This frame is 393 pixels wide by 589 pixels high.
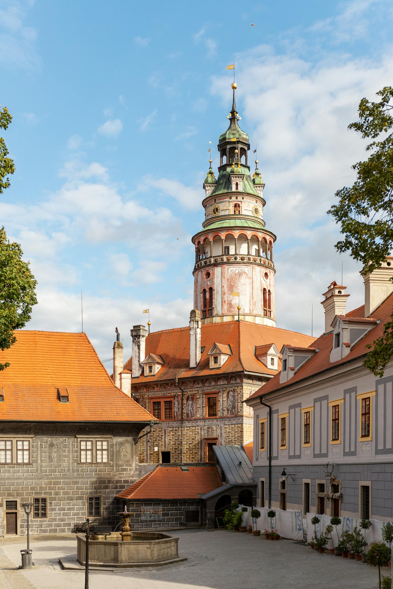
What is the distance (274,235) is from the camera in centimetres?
6241

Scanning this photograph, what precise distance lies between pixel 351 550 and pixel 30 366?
2099cm

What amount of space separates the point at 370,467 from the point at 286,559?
3.89 meters

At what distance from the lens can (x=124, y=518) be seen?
81.8ft

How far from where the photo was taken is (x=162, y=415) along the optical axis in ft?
159

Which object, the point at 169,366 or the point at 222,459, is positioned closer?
the point at 222,459

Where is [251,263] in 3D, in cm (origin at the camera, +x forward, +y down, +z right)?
(6034, -267, 467)

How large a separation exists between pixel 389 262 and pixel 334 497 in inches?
357

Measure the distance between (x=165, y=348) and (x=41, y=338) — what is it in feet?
47.6

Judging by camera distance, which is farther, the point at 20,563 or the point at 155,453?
the point at 155,453

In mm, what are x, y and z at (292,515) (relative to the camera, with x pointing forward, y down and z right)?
(26438, 8237, 3569)

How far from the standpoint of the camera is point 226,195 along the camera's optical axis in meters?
64.4

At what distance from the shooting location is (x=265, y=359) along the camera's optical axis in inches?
1842

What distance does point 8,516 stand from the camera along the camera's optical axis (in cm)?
3334

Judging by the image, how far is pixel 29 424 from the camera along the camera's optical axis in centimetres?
3428

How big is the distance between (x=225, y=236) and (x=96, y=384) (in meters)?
27.2

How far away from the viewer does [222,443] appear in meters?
44.5

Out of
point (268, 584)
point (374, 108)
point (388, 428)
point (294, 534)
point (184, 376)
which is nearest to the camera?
point (374, 108)

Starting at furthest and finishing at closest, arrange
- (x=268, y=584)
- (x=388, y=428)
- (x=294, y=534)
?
1. (x=294, y=534)
2. (x=388, y=428)
3. (x=268, y=584)

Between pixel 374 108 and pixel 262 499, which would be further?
pixel 262 499

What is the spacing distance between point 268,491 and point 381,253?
2010 centimetres

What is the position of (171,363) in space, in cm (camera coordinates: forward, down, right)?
(4978, 481, -177)

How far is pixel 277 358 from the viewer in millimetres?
47375
